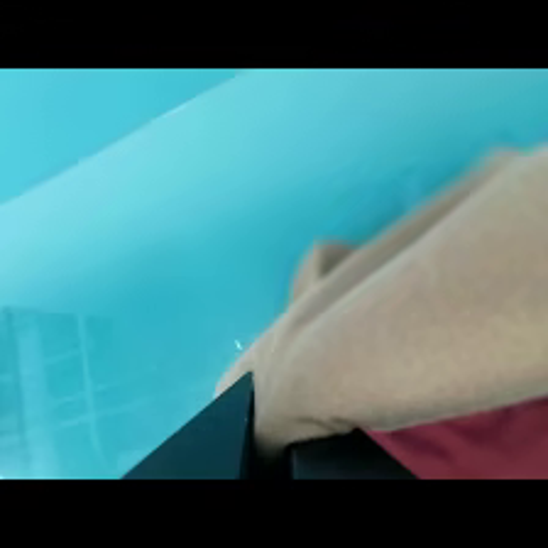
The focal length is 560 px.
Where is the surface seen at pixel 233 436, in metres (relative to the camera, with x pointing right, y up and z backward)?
(-0.001, -0.030, -0.127)

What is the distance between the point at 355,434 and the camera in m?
0.12

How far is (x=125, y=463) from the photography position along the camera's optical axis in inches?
20.89

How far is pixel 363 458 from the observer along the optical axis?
0.367 ft

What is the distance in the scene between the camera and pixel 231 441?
12.4cm

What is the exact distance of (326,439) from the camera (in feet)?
0.41

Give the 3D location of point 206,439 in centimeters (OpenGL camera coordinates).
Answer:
(-0.7, -2.9, -12.2)

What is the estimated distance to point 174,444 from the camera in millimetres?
118

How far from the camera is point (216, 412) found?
0.14 metres

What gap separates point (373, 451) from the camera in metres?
0.12

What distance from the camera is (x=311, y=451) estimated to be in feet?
0.41
